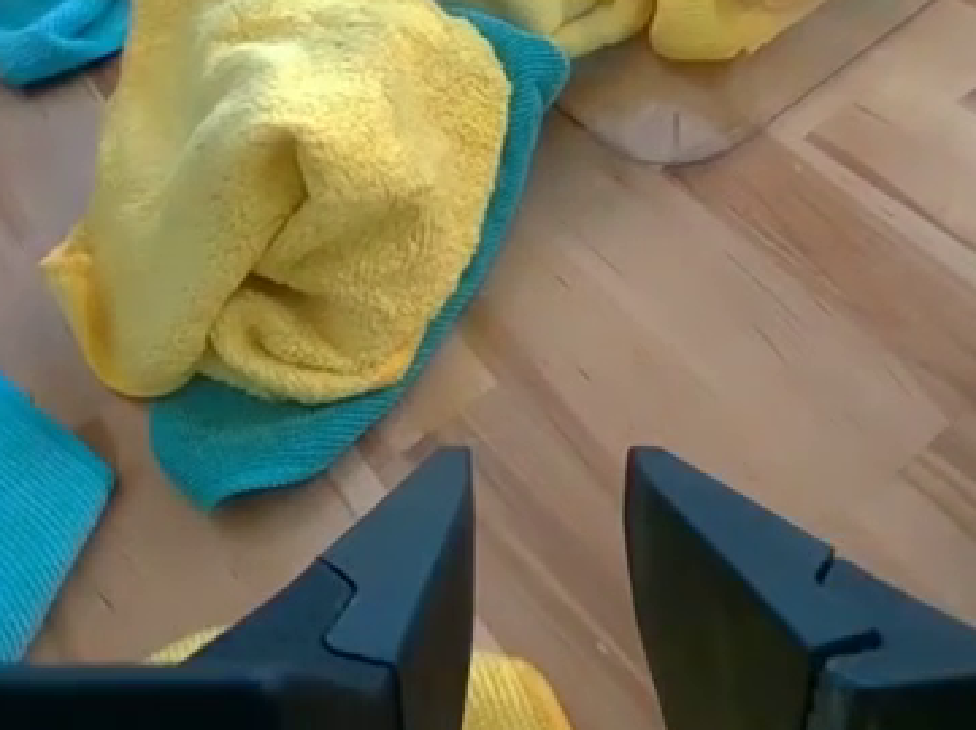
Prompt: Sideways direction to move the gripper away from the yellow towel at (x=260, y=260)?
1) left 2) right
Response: 2)

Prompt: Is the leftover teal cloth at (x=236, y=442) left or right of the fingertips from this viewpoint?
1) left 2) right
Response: 1)

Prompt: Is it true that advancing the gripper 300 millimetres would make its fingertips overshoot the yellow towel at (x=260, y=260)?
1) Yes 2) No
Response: 1)

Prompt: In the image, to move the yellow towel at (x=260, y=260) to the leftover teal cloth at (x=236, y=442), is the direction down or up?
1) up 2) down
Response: 2)

